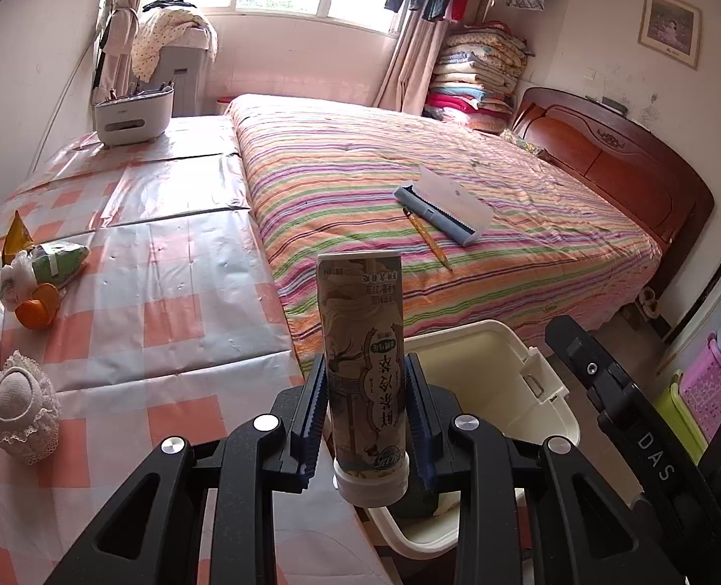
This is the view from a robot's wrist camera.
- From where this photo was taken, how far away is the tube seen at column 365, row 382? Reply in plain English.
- 9.8 centimeters.
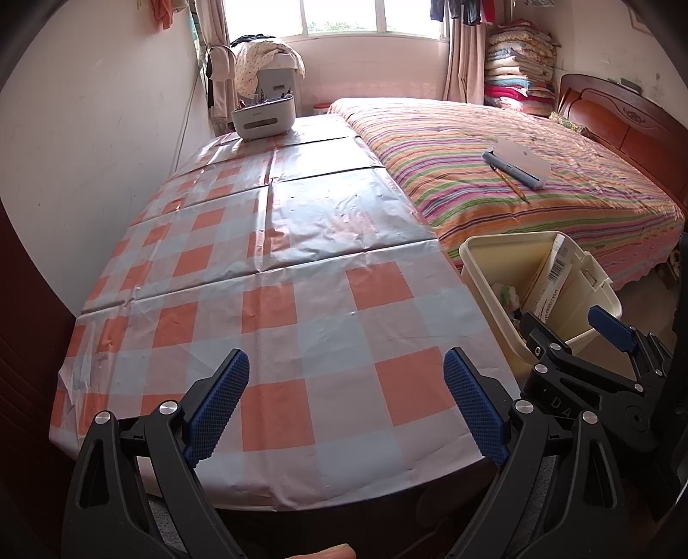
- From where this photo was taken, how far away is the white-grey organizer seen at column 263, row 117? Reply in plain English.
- 67.8 centimeters.
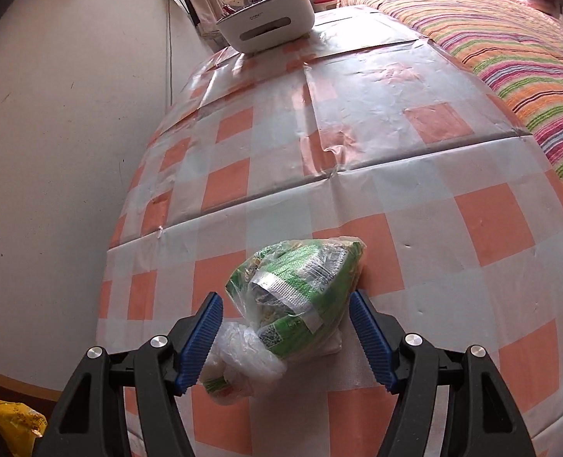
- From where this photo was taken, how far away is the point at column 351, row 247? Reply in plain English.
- 13.3 centimeters.
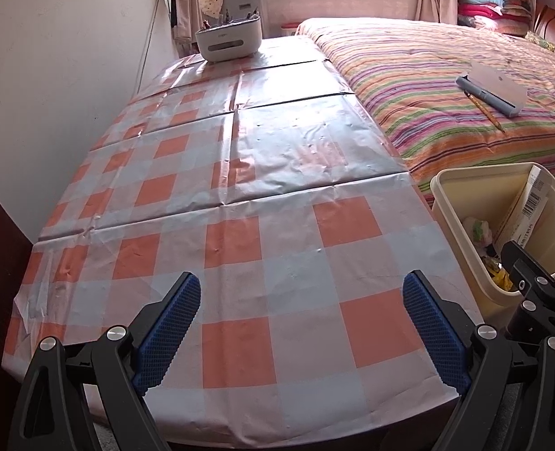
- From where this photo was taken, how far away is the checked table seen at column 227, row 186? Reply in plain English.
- 32.7 centimeters.
